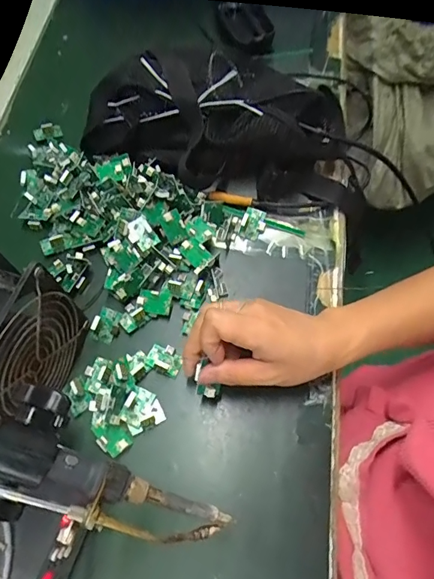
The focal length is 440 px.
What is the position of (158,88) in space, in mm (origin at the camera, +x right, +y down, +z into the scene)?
(-57, -197, 430)

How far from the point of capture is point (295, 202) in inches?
17.41

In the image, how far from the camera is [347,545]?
0.337 metres

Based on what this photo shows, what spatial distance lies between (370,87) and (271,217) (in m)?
0.636

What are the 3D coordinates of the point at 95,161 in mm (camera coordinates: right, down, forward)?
(-127, -134, 459)

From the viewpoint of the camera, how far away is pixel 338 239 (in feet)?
1.417

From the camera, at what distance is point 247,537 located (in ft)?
1.082

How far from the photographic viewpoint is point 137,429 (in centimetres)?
35.9

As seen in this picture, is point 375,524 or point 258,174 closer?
point 375,524

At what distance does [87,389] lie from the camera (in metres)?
0.375

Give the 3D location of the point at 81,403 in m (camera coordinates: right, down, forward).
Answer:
(-0.114, 0.096, 0.370)

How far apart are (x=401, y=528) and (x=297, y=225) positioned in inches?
10.85

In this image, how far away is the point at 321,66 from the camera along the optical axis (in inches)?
21.43

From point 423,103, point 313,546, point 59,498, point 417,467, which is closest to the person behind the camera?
point 59,498

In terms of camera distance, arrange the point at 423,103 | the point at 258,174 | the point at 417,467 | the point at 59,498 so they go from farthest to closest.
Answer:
1. the point at 423,103
2. the point at 258,174
3. the point at 417,467
4. the point at 59,498

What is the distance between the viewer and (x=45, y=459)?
0.214 meters

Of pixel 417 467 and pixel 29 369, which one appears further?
pixel 29 369

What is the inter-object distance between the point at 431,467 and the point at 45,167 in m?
0.434

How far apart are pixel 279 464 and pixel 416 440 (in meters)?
0.106

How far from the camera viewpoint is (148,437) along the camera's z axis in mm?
362

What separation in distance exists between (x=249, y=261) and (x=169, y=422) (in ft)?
0.565

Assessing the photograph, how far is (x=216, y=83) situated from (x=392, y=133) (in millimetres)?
501

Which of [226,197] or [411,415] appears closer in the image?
[411,415]
